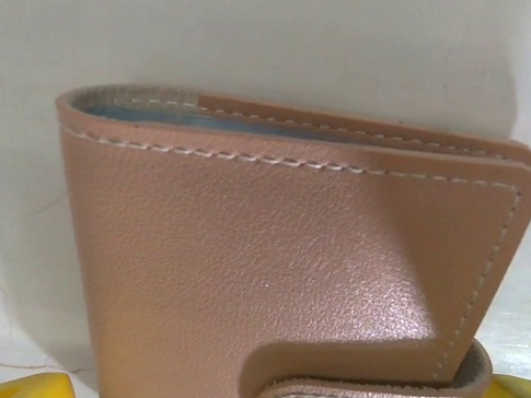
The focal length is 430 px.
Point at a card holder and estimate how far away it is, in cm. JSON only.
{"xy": [293, 296], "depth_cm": 7.0}
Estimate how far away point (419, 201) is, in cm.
6.1
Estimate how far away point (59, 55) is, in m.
0.076
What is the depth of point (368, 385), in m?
0.077
